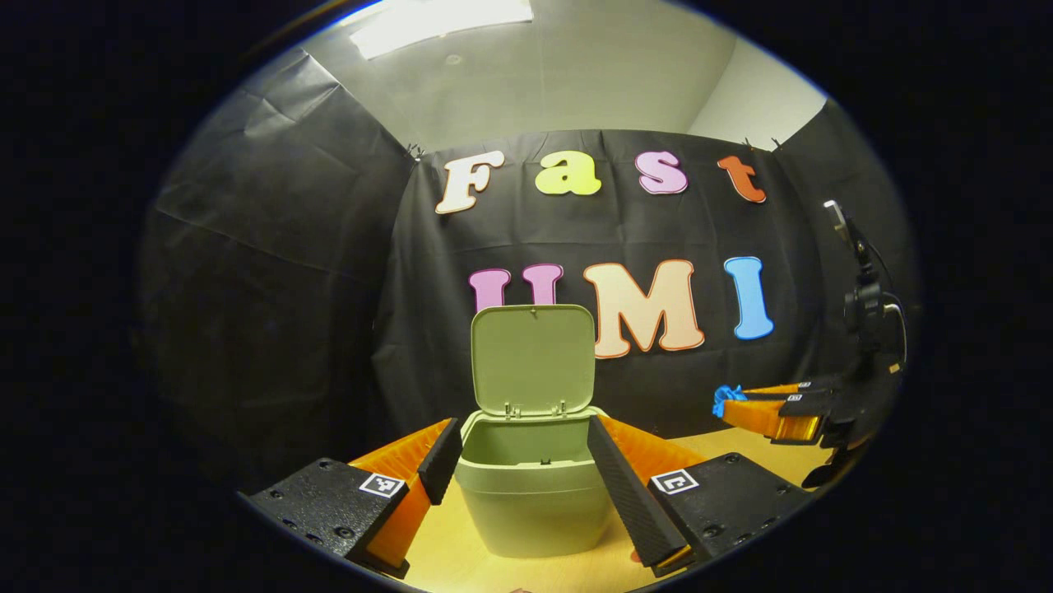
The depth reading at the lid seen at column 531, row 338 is 38 centimetres.
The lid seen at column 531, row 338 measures 18 centimetres across.
